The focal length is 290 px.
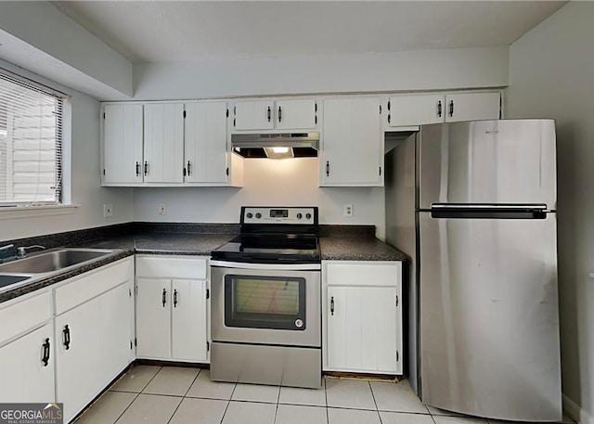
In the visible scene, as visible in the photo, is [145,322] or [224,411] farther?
[145,322]

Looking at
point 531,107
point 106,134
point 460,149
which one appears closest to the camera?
point 460,149

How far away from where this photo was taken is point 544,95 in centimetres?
187

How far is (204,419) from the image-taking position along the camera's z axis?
166cm

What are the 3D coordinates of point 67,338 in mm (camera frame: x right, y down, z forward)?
(-1187, 652, 1519)

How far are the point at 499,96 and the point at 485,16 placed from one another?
63 cm

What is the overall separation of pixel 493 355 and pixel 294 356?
115 centimetres

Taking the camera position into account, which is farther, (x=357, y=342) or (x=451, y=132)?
(x=357, y=342)

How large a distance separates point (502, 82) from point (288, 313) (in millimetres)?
2268

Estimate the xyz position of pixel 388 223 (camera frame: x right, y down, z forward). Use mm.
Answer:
(773, 94, 2484)

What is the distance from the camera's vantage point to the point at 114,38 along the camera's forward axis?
2.03 metres

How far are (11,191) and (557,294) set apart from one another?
3248mm

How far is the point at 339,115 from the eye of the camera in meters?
2.30

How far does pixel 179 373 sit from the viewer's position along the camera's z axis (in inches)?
82.4

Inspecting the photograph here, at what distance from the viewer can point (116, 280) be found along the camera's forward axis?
6.27 feet

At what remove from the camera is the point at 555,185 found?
1566 millimetres

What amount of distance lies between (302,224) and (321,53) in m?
1.37

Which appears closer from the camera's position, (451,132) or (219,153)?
(451,132)

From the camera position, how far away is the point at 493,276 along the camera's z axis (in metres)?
1.62

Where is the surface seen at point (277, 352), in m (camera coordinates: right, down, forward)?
(-0.13, 0.92, 1.93)

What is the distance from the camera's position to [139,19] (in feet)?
5.93

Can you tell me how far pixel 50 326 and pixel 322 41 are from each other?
231 cm

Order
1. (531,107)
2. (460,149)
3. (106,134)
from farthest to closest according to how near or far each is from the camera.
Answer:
(106,134) → (531,107) → (460,149)
